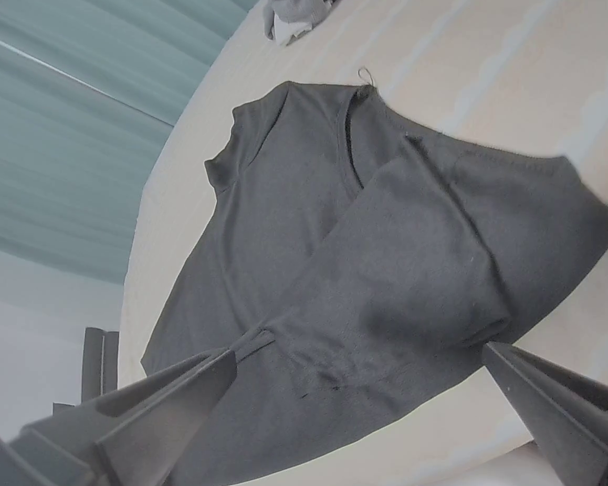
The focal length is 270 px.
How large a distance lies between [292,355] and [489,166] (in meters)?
0.17

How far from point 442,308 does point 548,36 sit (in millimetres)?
182

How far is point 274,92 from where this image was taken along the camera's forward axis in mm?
329

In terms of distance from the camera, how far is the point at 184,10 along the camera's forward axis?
3.475 feet

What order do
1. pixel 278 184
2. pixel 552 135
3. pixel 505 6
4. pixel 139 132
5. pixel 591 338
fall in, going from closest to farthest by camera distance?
pixel 591 338 → pixel 552 135 → pixel 505 6 → pixel 278 184 → pixel 139 132

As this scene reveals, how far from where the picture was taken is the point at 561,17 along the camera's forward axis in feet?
0.29

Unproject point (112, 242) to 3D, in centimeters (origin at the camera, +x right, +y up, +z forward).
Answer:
(-158.3, -2.3, 204.4)

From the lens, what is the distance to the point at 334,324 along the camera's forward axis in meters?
0.17

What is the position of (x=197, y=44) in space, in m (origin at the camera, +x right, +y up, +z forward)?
(-0.610, 1.028, 1.204)

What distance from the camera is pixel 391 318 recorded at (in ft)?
0.46

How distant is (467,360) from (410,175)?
0.11m

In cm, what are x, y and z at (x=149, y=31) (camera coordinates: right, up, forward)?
(-85.3, 104.9, 108.4)

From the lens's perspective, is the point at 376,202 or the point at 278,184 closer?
the point at 376,202

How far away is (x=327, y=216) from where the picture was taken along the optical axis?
20.9cm

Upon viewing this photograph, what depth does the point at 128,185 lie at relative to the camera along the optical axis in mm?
1715

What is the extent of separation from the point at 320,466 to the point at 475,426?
112 millimetres

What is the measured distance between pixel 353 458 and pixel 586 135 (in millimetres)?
226

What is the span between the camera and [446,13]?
16.3cm

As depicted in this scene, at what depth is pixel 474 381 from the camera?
107mm

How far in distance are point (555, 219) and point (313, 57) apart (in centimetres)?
33.8

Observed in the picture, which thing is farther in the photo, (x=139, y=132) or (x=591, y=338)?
(x=139, y=132)

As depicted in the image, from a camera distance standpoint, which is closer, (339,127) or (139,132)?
(339,127)

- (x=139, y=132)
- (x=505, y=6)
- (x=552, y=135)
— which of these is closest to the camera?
(x=552, y=135)
